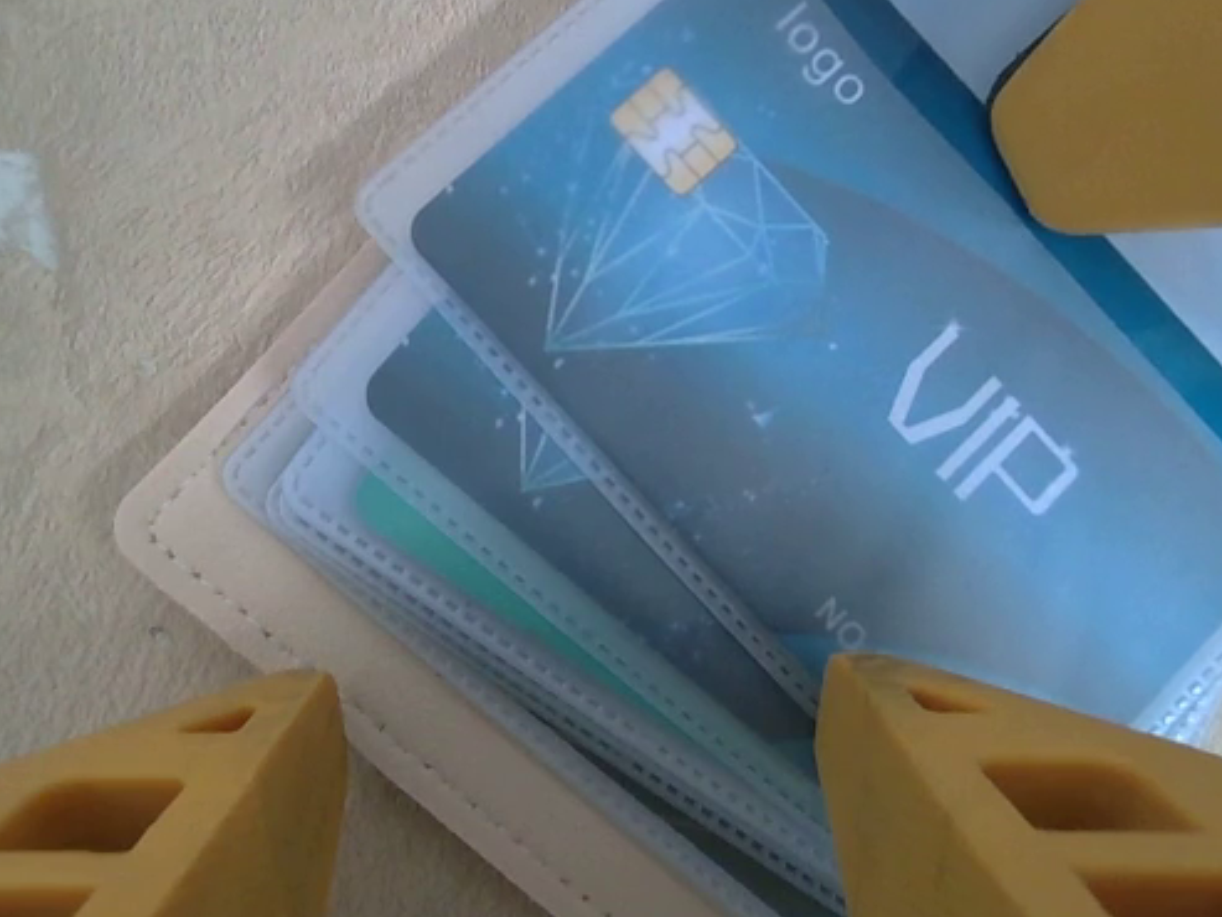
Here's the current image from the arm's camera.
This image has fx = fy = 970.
### If the camera had to dodge the blue VIP credit card @ x=908, y=407, which way should it dodge, left or right?
(a) right (b) left
b

### Which side of centre, right or left, is the only one the blue VIP credit card @ x=908, y=407 is present in?
(a) left (b) right
b

